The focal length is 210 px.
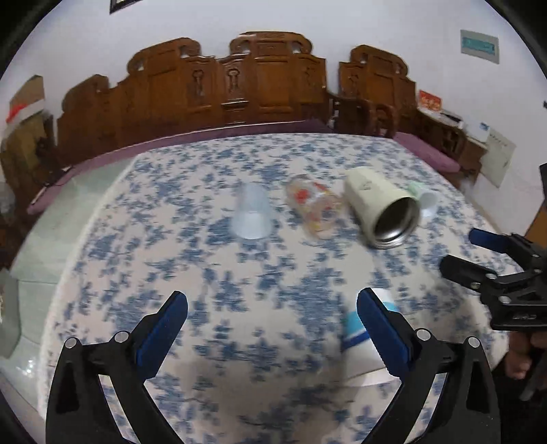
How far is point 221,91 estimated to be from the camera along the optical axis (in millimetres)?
1052

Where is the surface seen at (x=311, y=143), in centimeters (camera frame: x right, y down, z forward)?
(12.0, -27.5, 60.0)

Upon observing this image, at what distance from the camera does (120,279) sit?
241 millimetres

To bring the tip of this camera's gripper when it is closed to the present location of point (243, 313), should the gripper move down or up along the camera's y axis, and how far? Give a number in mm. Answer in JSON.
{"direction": "down", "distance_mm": 56}

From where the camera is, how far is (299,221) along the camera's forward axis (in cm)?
33.4

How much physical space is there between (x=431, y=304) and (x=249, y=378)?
0.813 ft

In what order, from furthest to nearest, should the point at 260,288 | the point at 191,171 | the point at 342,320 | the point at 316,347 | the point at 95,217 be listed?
the point at 191,171
the point at 95,217
the point at 260,288
the point at 342,320
the point at 316,347

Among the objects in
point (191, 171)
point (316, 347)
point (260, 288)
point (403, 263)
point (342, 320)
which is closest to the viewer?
point (316, 347)

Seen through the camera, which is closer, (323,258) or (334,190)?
(323,258)

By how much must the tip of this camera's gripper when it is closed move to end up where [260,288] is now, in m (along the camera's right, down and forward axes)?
(-0.015, 0.033, 0.115)

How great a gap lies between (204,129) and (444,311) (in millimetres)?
1344

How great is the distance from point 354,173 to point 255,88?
3.622 ft

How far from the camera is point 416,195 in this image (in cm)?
32.4

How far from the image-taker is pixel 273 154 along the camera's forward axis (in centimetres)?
52.5

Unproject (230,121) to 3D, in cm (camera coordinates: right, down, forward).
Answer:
(-26.5, -68.7, 115.1)

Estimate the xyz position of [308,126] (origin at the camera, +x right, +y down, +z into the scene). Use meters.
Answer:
(0.207, -0.618, 1.108)

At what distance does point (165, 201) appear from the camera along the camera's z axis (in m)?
0.38

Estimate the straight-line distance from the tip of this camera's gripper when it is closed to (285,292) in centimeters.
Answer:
11.7

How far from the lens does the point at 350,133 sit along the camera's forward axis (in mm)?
925

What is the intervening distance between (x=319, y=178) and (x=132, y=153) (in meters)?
1.09

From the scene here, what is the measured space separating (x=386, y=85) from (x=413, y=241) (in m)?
1.49

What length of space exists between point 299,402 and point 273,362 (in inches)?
2.02

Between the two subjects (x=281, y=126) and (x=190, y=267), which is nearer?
(x=190, y=267)

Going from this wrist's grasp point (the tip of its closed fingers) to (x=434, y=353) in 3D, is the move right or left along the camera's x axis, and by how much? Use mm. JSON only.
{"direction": "right", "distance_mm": 60}

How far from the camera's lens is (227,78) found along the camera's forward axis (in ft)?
3.33

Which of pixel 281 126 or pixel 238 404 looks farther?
pixel 281 126

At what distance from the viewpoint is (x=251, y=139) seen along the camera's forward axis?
2.044 ft
